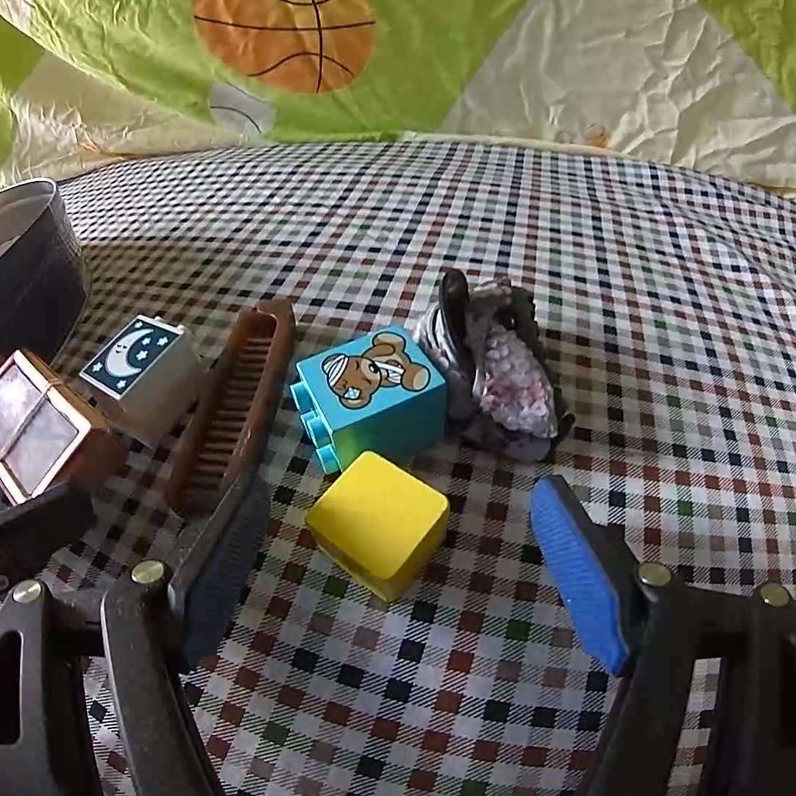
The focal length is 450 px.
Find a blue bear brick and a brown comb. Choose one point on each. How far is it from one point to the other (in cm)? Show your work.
Blue bear brick: pixel (375, 395), depth: about 13.2 cm
Brown comb: pixel (228, 428), depth: about 14.8 cm
Offset across the image: about 5.4 cm
Depth offset = 14.8 - 13.2 = 1.6 cm
Total distance = sqrt(offset across the image^2 + depth offset^2) = sqrt(5.4^2 + 1.6^2) = 5.6 cm
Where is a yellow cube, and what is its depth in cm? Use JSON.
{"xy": [379, 521], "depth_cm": 11.1}
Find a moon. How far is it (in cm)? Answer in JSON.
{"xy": [118, 365], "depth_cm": 14.6}
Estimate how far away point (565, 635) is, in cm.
10.6
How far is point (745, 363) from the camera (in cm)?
17.2
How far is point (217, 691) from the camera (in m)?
0.096
